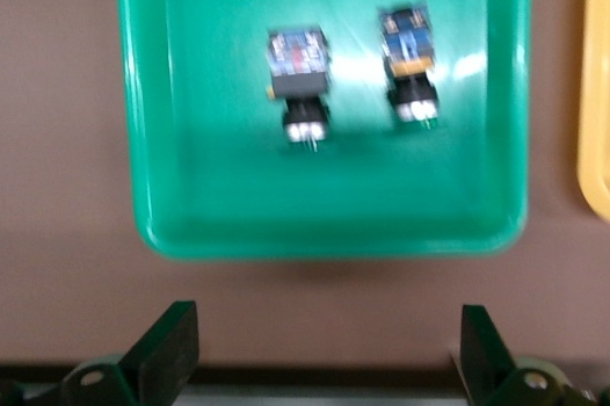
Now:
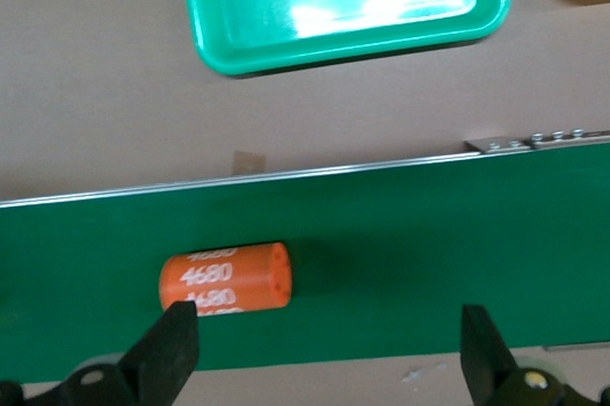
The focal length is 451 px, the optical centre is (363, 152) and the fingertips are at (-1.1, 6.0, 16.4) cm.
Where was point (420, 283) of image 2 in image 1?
out of view
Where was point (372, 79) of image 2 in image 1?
[351, 281]
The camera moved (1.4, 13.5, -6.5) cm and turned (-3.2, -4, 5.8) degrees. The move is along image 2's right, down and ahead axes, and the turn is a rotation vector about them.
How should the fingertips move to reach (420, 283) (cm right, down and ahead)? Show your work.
Match in image 1: out of view, so can't triangulate
Estimated depth ≈ 33.4 cm
Right of the camera = (x − centre x) × depth ÷ focal length = (420 − 363) × 33.4 ÷ 451 = 4.2 cm
Down from the camera = (y − centre y) × depth ÷ focal length = (283 − 152) × 33.4 ÷ 451 = 9.7 cm
Offset = (right, down, depth) − fingertips = (4.2, 9.7, 33.4) − (-1.1, 6.0, 16.4) = (5.3, 3.7, 17.0) cm
Is that point where the fingertips would close? no
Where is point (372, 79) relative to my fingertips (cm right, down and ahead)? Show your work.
Match in image 1: (351, 281)
Lens distortion: small
Corrected for the turn = (351, 281) rotated by (3.2, 4, -5.8) degrees = (394, 253)
Disparity in y = 253 − 79 = 174 px
Pixels from centre = 253 − 152 = 101 px
Depth = (focal length × move down − pixels from centre × move ahead) ÷ disparity = (451 × 13.5 − 101 × (-6.5)) ÷ 174 = (6088.5 − (-656.5)) ÷ 174 = 6745 ÷ 174 = 38.8 cm
Right of the camera = (x − centre x) × depth ÷ focal length = (372 − 363) × 38.8 ÷ 451 = 0.8 cm
Down from the camera = (y − centre y) × depth ÷ focal length = (79 − 152) × 38.8 ÷ 451 = -6.3 cm
Offset = (right, down, depth) − fingertips = (0.8, -6.3, 38.8) − (-1.1, 6.0, 16.4) = (1.9, -12.3, 22.4) cm
Is that point where the fingertips would close? no
